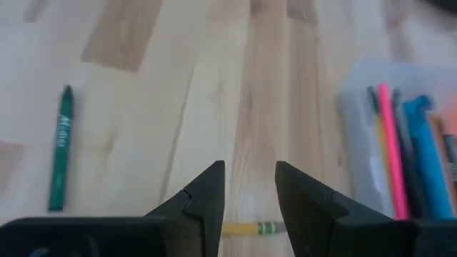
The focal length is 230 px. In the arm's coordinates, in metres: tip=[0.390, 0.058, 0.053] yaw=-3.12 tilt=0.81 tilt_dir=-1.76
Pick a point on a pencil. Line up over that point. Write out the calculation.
Pencil: at (250, 228)
Where the gripper would land: (223, 192)
Gap right in the picture ≈ 0.018 m
Gap up in the picture ≈ -0.023 m
Picture right, in the arm's axes = (cos(yaw), sin(yaw)) = (cos(-3.12), sin(-3.12)) = (-1.000, -0.022)
Picture up, in the arm's axes = (-sin(yaw), cos(yaw)) = (0.022, -1.000)
Move = gap right * picture right + gap up * picture up = 0.018 * (-1.000, -0.022) + (-0.023) * (0.022, -1.000) = (-0.019, 0.023) m
New position = tip + move = (0.390, 0.058) + (-0.019, 0.023) = (0.371, 0.081) m
Length of the move = sqrt((-0.019)^2 + 0.023^2) = 0.030 m
Lined up to begin with (within 0.02 m)? 0.030 >= 0.02, so no
